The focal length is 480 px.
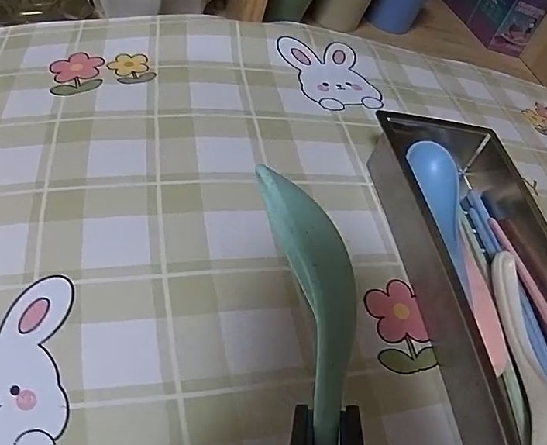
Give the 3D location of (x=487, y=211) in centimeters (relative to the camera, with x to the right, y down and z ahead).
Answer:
(14.8, -1.1, 31.0)

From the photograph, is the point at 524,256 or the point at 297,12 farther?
the point at 297,12

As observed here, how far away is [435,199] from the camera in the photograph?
0.278 meters

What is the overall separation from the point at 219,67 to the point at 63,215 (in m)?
0.176

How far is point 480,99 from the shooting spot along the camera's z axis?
430 millimetres

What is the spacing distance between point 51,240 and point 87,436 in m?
0.103

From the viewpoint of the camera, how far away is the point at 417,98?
0.395 meters

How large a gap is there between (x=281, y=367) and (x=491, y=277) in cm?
14.9

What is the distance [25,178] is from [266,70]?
7.88 inches

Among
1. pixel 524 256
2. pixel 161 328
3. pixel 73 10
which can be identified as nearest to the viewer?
pixel 161 328

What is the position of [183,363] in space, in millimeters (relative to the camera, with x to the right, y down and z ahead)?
(-41, 61, 203)

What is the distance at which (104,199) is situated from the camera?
0.252 meters

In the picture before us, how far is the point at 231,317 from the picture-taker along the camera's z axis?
22.3 cm

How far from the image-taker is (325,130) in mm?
331

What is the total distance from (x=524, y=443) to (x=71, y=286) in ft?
0.781

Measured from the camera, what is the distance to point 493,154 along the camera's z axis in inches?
12.04

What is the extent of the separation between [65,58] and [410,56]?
31.7 cm

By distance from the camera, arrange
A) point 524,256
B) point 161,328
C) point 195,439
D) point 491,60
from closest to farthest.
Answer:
point 195,439 < point 161,328 < point 524,256 < point 491,60

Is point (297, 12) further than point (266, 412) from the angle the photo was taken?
Yes

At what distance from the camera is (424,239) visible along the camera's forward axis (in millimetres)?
237

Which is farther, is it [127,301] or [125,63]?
[125,63]

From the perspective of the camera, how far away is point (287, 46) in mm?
387

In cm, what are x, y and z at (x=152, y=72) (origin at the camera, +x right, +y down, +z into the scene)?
(-9.1, -11.3, 33.7)
